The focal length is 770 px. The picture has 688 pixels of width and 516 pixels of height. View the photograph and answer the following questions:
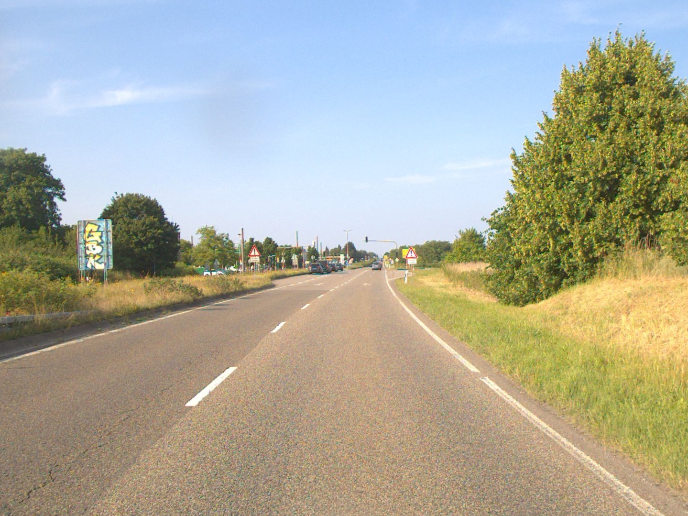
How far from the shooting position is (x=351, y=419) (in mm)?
7620

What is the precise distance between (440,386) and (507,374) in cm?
151

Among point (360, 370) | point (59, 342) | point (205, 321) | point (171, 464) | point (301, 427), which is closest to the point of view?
point (171, 464)

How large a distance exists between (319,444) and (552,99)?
23404mm

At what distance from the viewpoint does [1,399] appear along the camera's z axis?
862 cm

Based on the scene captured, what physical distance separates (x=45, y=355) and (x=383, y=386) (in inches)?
244

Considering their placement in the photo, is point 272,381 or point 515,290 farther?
point 515,290

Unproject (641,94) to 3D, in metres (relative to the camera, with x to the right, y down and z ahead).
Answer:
(9.98, -5.22, 25.72)

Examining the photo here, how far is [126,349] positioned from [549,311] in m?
11.5

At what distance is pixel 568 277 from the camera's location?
25.4 metres

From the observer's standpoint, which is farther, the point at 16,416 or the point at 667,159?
the point at 667,159

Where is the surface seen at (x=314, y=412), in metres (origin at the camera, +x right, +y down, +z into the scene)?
(-0.30, 1.52, 7.99)

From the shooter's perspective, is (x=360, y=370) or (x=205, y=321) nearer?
(x=360, y=370)

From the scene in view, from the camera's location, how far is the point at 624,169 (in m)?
24.6

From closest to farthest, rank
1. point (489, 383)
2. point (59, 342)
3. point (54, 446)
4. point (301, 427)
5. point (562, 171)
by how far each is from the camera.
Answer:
point (54, 446) → point (301, 427) → point (489, 383) → point (59, 342) → point (562, 171)

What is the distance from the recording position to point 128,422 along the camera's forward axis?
741 centimetres

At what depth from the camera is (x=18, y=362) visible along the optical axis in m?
11.7

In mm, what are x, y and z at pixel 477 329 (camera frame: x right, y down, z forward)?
(2741, 1398, 15799)

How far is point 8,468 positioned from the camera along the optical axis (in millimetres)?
5633

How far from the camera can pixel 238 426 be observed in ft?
23.5

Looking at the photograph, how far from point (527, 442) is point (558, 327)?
9.68 meters

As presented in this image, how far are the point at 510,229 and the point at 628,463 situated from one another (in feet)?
70.4

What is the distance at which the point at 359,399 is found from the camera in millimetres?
8704
